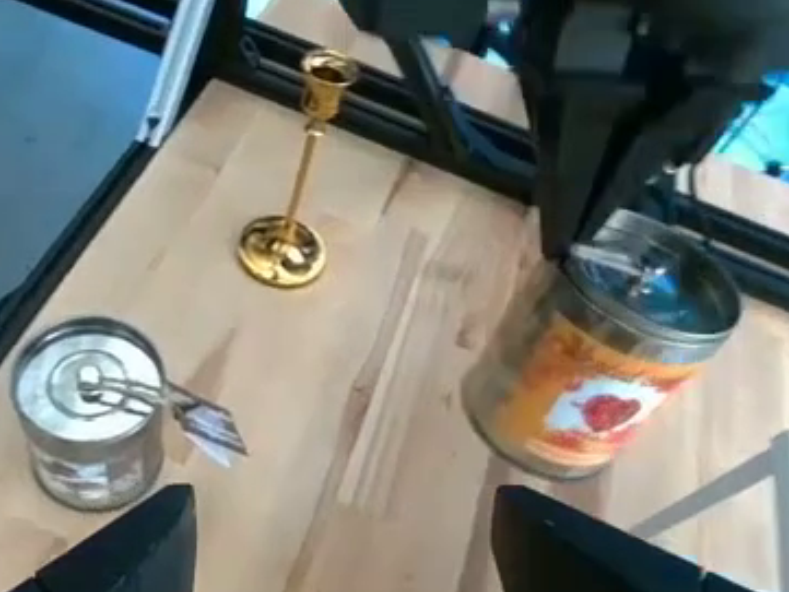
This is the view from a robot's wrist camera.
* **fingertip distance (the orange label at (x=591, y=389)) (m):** 0.19
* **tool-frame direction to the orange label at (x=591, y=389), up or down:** down
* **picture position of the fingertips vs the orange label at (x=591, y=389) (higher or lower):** lower
